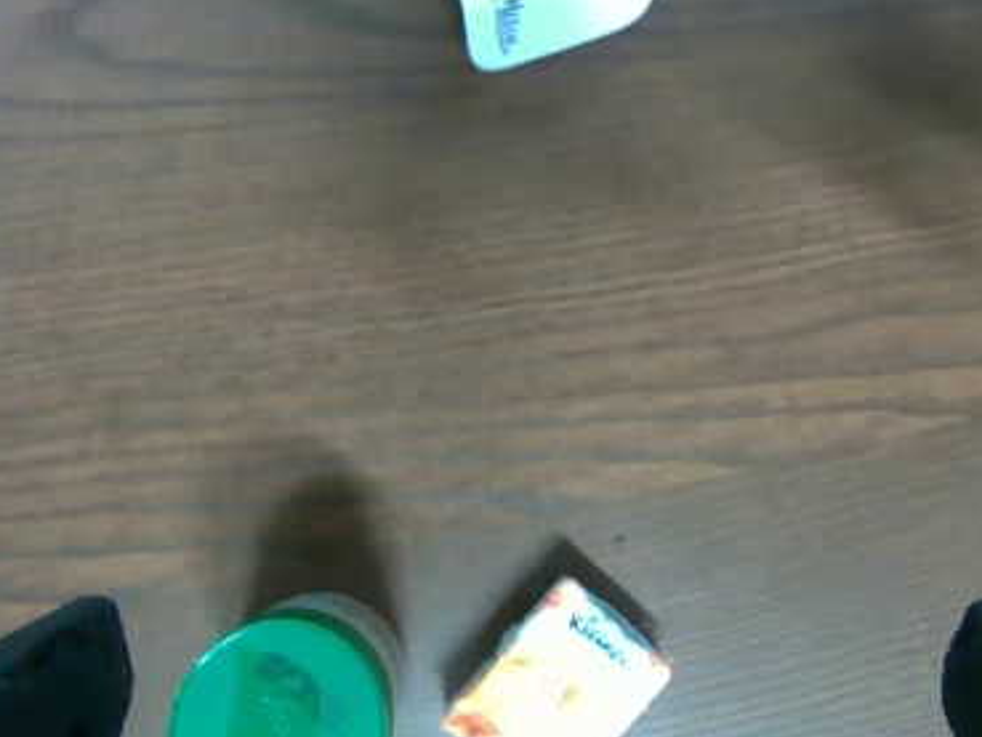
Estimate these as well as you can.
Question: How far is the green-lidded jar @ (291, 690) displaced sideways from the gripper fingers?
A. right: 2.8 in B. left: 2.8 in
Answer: B. left: 2.8 in

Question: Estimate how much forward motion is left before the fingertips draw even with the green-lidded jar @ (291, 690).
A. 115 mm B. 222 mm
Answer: A. 115 mm

